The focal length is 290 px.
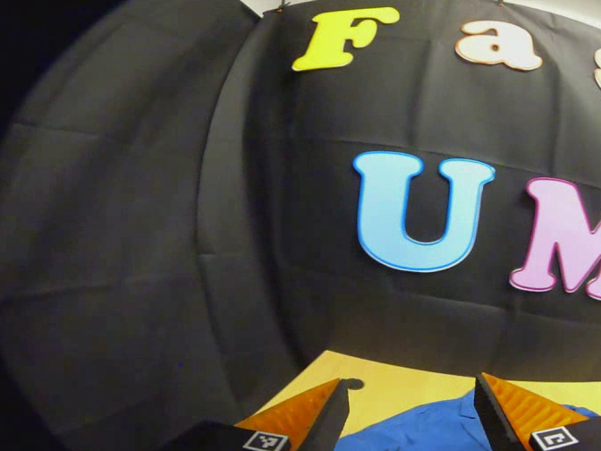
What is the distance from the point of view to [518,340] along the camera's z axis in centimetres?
51.4

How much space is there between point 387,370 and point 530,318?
1.382 ft

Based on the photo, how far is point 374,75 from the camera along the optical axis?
26.42 inches

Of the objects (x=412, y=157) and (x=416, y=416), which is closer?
(x=416, y=416)

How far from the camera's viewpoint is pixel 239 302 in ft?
2.902

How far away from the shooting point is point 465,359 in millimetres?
593

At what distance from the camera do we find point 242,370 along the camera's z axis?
879 mm

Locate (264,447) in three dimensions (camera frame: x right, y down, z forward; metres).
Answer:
(-0.020, 0.073, 0.063)

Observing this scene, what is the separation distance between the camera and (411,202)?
0.637 metres

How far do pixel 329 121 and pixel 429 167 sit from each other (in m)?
0.307

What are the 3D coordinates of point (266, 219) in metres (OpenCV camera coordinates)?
(-0.106, -0.021, 0.866)

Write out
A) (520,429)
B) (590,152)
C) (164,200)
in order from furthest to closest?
(164,200) → (590,152) → (520,429)

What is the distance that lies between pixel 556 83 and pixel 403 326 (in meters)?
0.874

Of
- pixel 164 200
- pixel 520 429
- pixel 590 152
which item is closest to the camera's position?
pixel 520 429

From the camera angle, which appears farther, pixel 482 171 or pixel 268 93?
pixel 268 93

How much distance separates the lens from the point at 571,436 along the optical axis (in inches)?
1.18

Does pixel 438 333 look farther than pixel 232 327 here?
No

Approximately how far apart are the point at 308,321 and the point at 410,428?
493 mm

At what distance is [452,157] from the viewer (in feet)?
1.916

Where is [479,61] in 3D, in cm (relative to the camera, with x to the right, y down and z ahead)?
(40.5, -52.5, 53.5)

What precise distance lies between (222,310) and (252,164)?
0.515 meters

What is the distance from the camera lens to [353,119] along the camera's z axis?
27.53 inches

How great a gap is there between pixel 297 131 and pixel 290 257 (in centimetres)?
40.5
